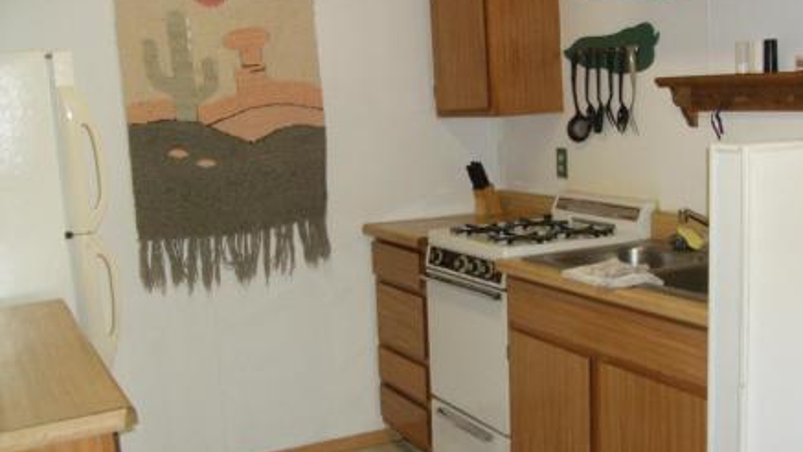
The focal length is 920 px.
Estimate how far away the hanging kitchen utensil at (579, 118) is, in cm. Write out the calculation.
Edges: (575, 60), (575, 142)
Actual size ≈ 31.8 cm
Apparent size = 142 - 60 = 82 px
Distance = focal length * actual size / apparent size = 920 * 31.8 / 82 = 356.8 cm
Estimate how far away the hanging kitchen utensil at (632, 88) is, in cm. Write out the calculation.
Edges: (631, 47), (631, 129)
Actual size ≈ 29.0 cm
Apparent size = 129 - 47 = 82 px
Distance = focal length * actual size / apparent size = 920 * 29.0 / 82 = 325.4 cm
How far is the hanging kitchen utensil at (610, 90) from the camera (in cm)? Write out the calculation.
Edges: (608, 64), (609, 123)
Actual size ≈ 21.8 cm
Apparent size = sqrt((609 - 608)^2 + (123 - 64)^2) = 59 px
Distance = focal length * actual size / apparent size = 920 * 21.8 / 59 = 339.9 cm
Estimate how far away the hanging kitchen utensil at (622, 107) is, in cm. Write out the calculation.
Edges: (622, 70), (622, 132)
Actual size ≈ 22.5 cm
Apparent size = 132 - 70 = 62 px
Distance = focal length * actual size / apparent size = 920 * 22.5 / 62 = 333.9 cm
